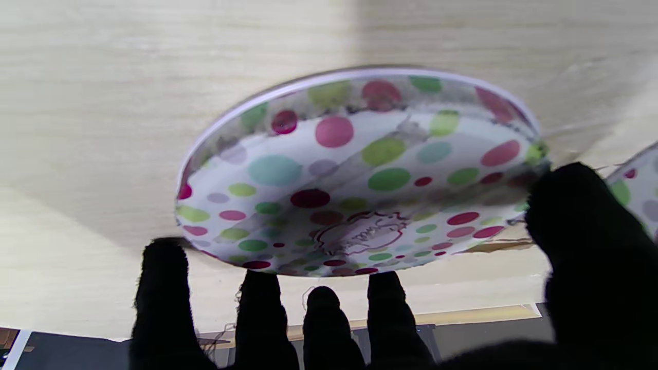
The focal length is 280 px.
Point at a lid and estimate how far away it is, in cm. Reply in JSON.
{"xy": [360, 174], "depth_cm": 6.5}
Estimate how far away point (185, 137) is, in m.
0.077
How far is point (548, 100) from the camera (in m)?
0.076
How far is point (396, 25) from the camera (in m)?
0.056
